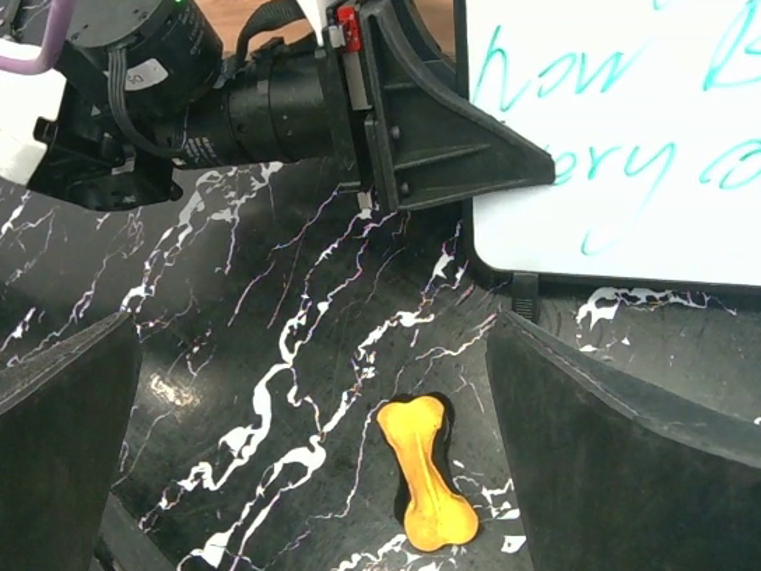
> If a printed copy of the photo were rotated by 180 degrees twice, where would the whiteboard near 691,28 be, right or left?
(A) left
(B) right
B
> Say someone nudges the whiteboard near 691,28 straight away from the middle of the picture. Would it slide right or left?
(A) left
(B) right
B
